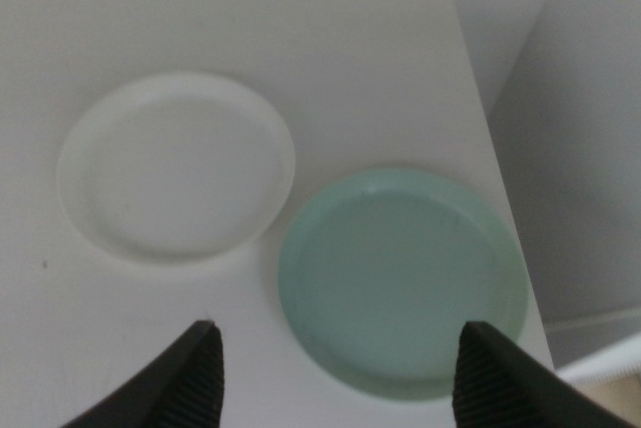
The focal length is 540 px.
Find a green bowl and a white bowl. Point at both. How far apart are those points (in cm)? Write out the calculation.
Green bowl: at (401, 276), depth ≈ 41.7 cm
White bowl: at (177, 163), depth ≈ 45.6 cm
Offset in the image plane ≈ 20.5 cm
Depth offset = 45.6 - 41.7 = 3.9 cm
Total distance = √(offset in the image plane² + depth offset²) = √(20.5² + 3.9²) = 20.9 cm
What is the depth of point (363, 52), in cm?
51.5
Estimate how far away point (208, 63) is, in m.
0.505
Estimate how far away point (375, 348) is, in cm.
39.4
